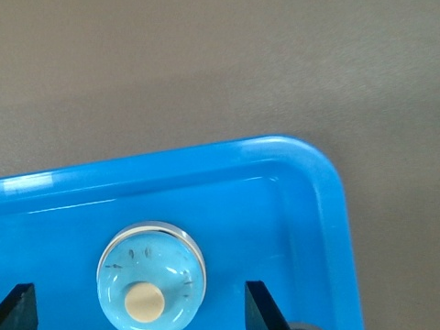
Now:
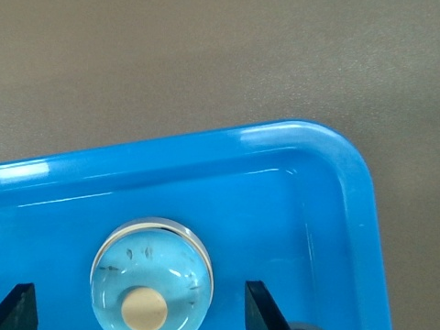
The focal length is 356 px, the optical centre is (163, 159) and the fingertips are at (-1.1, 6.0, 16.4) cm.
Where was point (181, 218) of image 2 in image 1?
[178, 221]
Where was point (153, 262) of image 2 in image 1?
[152, 260]
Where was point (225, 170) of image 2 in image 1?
[217, 178]
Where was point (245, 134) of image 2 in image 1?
[232, 147]
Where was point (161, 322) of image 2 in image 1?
[159, 313]
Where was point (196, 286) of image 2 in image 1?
[190, 281]
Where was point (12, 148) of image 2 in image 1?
[26, 160]
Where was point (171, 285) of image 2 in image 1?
[168, 280]
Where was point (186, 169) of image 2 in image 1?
[181, 178]
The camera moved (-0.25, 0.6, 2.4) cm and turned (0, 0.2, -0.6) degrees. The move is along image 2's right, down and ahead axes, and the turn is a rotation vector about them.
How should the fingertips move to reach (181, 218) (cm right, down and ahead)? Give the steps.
In image 1: (178, 221)
Lens distortion: small
With the camera's turn undone = (178, 221) rotated by (0, -0.2, 0.6) degrees = (176, 221)
Shift in x = 176 − 181 = -5 px, too small to triangulate
Estimated depth ≈ 19.5 cm
Right of the camera = (x − centre x) × depth ÷ focal length = (181 − 163) × 19.5 ÷ 356 = 1.0 cm
Down from the camera = (y − centre y) × depth ÷ focal length = (218 − 159) × 19.5 ÷ 356 = 3.2 cm
Offset = (right, down, depth) − fingertips = (1.0, 3.2, 19.5) − (-1.1, 6.0, 16.4) = (2.1, -2.8, 3.1) cm
If I closed now, would that point be between the fingertips? no
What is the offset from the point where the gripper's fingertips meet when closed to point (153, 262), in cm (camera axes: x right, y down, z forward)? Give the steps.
In image 1: (152, 260)
Lens distortion: small
With the camera's turn undone = (152, 260) rotated by (0, -0.2, 0.6) degrees = (150, 260)
Shift in x = 150 − 153 = -3 px, too small to triangulate
Estimated depth ≈ 16.4 cm
Right of the camera = (x − centre x) × depth ÷ focal length = (153 − 163) × 16.4 ÷ 356 = -0.5 cm
Down from the camera = (y − centre y) × depth ÷ focal length = (262 − 159) × 16.4 ÷ 356 = 4.7 cm
Offset = (right, down, depth) − fingertips = (-0.5, 4.7, 16.4) − (-1.1, 6.0, 16.4) = (0.6, -1.3, 0.0) cm
If I closed now, would that point be between the fingertips? maybe
